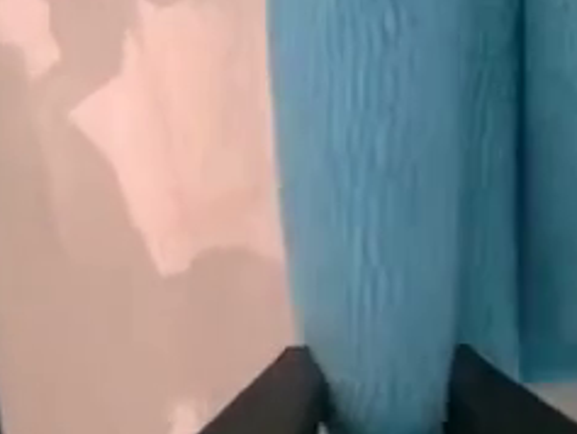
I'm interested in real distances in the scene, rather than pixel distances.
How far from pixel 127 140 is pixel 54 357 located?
0.228 feet

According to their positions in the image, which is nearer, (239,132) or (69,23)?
(239,132)

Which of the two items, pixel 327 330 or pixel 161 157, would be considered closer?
pixel 327 330

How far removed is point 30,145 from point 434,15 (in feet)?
0.537

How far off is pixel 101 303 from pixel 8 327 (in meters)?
0.050

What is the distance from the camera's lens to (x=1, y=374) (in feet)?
0.814

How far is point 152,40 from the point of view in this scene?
0.196 metres

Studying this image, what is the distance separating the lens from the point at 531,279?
0.393 feet

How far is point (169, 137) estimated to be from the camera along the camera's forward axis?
0.629 ft

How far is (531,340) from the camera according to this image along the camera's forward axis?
4.75 inches

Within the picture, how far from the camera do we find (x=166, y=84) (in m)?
0.192

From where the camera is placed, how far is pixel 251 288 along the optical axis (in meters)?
0.174

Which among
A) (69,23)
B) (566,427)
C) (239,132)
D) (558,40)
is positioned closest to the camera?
(566,427)

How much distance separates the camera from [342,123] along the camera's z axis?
0.097 m

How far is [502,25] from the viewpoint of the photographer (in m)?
0.118

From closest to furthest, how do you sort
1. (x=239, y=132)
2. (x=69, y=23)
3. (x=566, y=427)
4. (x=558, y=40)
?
(x=566, y=427) → (x=558, y=40) → (x=239, y=132) → (x=69, y=23)

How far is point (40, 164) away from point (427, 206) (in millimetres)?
161

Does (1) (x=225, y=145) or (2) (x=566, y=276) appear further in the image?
(1) (x=225, y=145)

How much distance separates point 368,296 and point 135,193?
11.9 centimetres

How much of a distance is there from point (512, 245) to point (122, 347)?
120mm

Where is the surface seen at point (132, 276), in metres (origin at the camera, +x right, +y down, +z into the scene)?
(-0.040, 0.015, 0.202)

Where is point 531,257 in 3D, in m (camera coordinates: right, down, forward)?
(0.037, 0.006, 0.120)

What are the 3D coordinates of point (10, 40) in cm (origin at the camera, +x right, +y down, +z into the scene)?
(-8.3, -5.3, 23.9)
